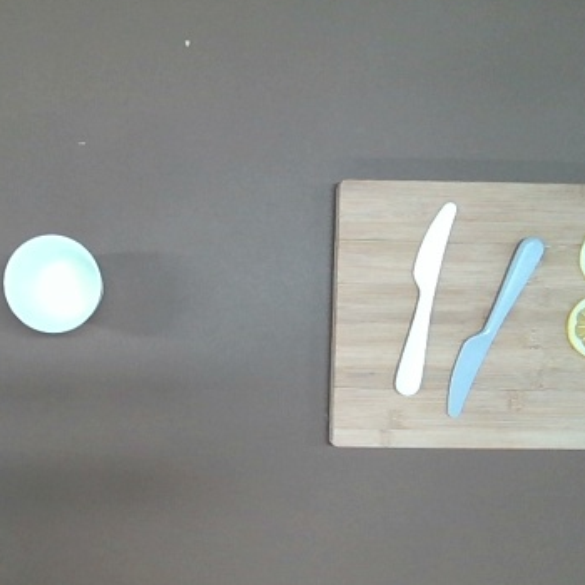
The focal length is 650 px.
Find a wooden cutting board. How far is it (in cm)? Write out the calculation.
Pixel: (540, 396)
Opposite edges: (514, 446), (520, 184)
Size in the image = sqrt((520 - 514)**2 + (446 - 184)**2) = 262 px
Actual size ~ 23.7 cm
Distance = focal length * actual size / size in the image = 650 * 23.7 / 262 = 58.8 cm
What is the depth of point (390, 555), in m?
0.613
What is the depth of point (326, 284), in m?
0.588
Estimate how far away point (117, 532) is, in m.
0.609
